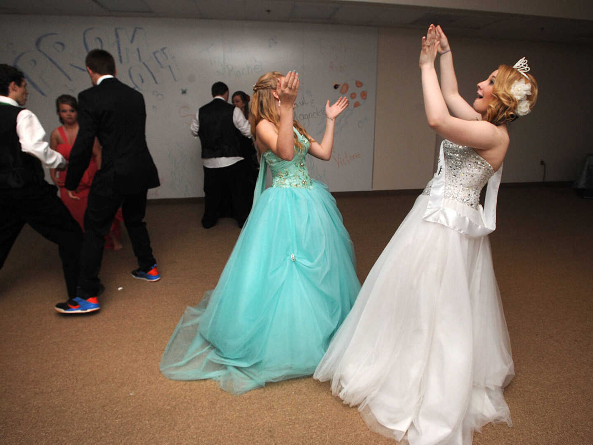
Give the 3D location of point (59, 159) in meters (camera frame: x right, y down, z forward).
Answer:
(-1.39, -0.37, 2.23)

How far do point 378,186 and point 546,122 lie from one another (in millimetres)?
3263

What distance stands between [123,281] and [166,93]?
3108 mm

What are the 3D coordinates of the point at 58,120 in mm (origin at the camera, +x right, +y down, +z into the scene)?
(-3067, -1313, 4887)

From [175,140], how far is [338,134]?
231cm

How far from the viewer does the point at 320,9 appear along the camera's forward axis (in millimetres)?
4601

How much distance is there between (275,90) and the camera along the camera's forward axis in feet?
6.01

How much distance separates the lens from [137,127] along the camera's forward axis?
2399 millimetres

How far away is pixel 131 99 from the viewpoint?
91.6 inches

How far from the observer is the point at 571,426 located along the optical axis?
1576 mm

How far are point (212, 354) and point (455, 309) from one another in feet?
3.79

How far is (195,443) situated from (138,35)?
488 cm

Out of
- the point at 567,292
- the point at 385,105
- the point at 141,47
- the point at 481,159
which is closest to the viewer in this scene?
the point at 481,159

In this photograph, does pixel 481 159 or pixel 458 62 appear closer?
pixel 481 159

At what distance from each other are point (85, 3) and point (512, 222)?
542 cm

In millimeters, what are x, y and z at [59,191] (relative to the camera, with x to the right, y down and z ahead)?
(-2836, -366, 4539)

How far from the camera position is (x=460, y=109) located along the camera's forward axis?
5.80 ft

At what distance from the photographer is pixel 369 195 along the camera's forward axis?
6016mm

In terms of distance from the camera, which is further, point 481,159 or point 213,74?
point 213,74

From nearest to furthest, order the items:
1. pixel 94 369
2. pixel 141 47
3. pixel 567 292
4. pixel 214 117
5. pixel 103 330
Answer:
1. pixel 94 369
2. pixel 103 330
3. pixel 567 292
4. pixel 214 117
5. pixel 141 47

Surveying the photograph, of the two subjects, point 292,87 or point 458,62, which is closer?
point 292,87

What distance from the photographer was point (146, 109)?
13.9 ft

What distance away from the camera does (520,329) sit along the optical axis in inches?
89.8
